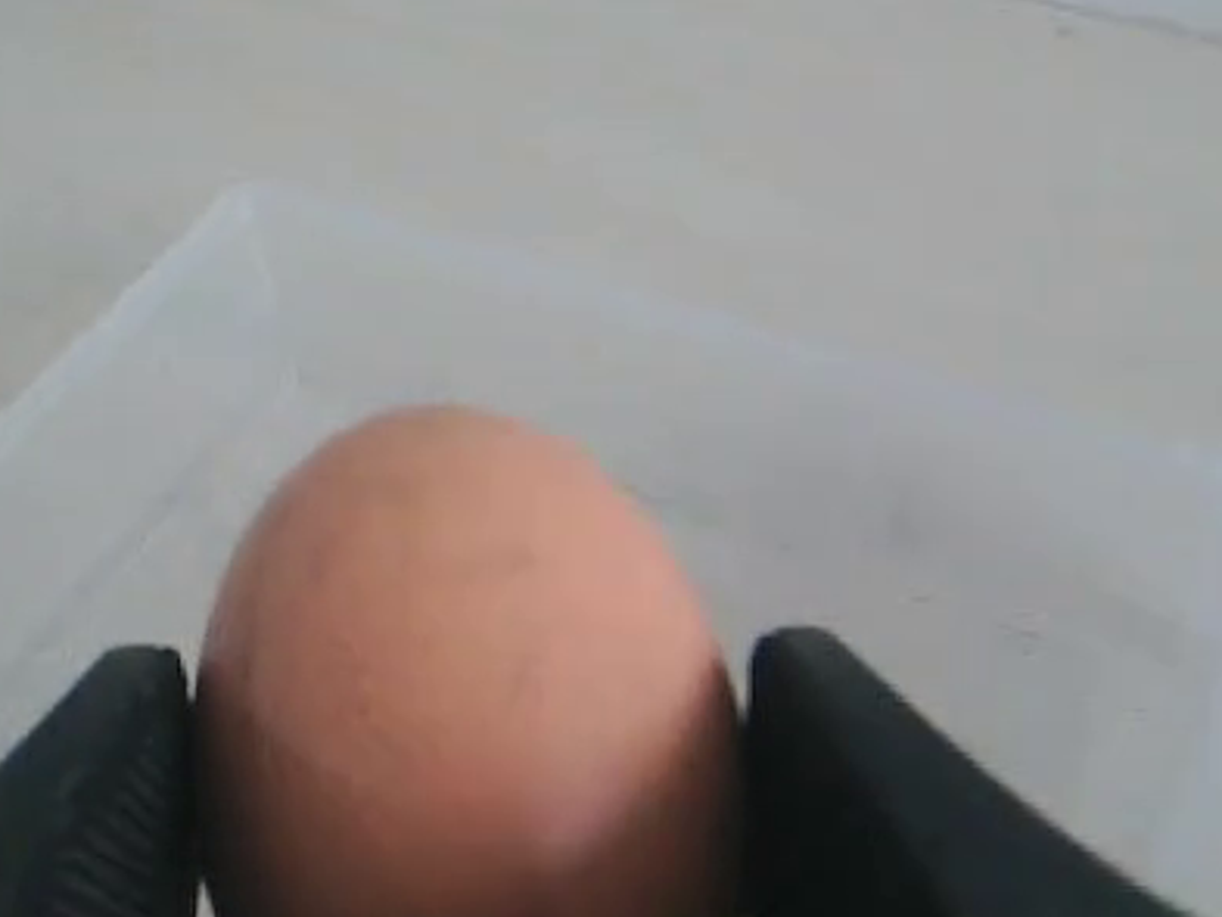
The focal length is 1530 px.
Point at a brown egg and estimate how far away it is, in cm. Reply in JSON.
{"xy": [467, 697], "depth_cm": 10.1}
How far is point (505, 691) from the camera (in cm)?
10.1
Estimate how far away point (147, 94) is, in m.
0.502
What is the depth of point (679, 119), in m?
0.456
